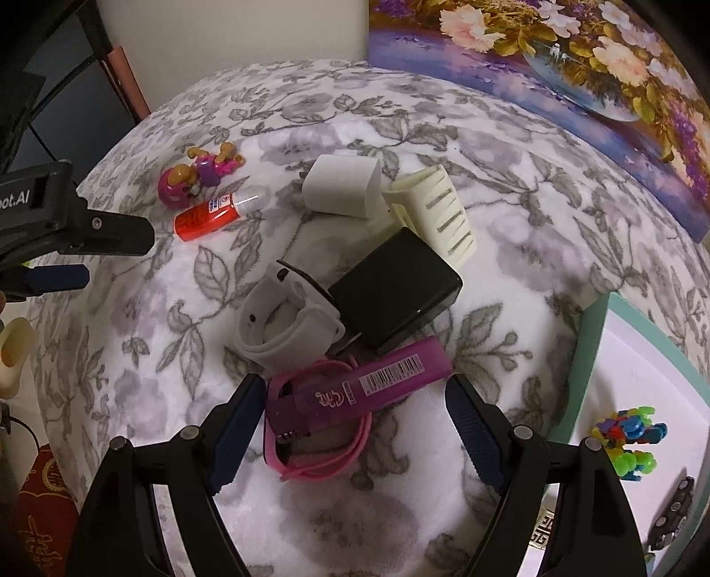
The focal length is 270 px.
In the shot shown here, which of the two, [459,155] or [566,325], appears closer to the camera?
[566,325]

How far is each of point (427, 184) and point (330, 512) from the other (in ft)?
0.533

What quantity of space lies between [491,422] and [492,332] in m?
0.068

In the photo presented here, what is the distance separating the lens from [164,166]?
0.241 meters

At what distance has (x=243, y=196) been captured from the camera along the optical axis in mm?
172

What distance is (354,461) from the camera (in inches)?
4.54

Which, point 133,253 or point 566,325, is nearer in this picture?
point 133,253

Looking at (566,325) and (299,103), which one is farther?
(299,103)

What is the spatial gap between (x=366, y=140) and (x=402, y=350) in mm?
186

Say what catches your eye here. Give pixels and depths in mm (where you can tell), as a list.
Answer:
- floral painting (577, 53)
- floral blanket (400, 116)
- purple lighter (368, 391): 110 mm
- pink watch band (320, 462)
- black charger (395, 298): 119 mm
- white watch (284, 320)

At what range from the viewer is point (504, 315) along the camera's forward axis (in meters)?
0.135

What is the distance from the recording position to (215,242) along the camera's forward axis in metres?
0.178

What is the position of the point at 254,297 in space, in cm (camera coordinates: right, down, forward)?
(-5.6, -0.4, 14.7)

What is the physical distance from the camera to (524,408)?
115 millimetres

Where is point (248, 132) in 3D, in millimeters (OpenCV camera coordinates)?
(-117, -190, 241)

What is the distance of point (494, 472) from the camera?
63 millimetres

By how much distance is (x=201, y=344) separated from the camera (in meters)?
0.147

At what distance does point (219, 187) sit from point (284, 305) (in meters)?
0.141
